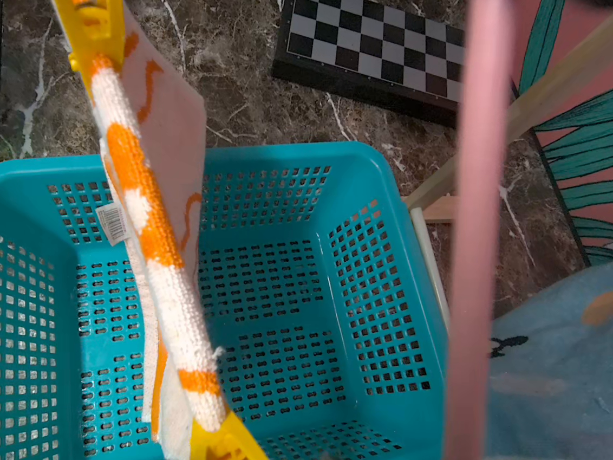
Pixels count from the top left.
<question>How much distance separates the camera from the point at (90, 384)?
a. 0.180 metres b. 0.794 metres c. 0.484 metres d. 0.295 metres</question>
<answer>d.</answer>
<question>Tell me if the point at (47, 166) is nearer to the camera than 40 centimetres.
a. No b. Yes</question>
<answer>b.</answer>
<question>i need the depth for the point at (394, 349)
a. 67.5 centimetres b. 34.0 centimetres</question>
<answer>b.</answer>
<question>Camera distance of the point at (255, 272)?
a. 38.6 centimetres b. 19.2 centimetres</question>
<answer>a.</answer>
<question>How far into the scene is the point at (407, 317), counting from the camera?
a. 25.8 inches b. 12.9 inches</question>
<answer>b.</answer>
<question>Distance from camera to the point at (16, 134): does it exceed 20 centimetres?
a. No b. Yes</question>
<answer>b.</answer>
